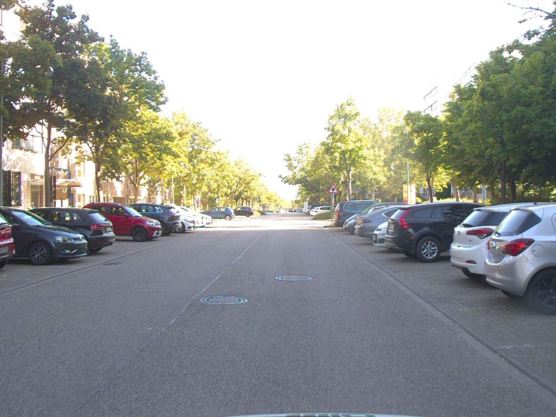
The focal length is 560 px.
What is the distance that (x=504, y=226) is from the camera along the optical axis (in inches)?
337

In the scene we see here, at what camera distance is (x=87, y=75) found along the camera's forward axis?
90.6ft

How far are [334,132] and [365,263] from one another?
28.2m

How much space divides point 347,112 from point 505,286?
3521 centimetres

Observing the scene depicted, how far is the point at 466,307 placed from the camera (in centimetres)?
836

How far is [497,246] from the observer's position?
825 cm

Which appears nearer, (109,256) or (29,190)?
(109,256)

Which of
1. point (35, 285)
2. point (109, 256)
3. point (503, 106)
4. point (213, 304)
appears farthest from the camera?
point (503, 106)

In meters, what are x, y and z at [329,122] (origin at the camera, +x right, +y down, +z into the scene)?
(3.85, -6.14, 41.69)

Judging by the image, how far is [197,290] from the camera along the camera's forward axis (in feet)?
33.3

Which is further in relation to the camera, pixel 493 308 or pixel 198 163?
pixel 198 163

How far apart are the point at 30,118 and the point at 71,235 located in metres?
14.8

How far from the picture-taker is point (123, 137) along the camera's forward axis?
107 ft

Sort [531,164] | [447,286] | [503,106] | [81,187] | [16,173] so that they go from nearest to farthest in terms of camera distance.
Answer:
[447,286] → [503,106] → [531,164] → [16,173] → [81,187]

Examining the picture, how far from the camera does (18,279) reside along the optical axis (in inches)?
484

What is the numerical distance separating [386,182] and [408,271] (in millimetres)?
56580

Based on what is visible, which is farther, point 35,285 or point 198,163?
point 198,163

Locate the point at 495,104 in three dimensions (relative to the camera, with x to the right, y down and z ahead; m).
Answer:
(9.15, -4.19, 23.29)

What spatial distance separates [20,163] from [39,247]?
25.2 metres

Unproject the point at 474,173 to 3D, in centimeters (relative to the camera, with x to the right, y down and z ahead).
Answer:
(1127, -188, 3167)

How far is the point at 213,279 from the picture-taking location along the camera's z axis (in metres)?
11.9

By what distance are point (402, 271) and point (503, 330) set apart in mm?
6275

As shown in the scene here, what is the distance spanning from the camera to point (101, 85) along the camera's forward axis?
2866 cm
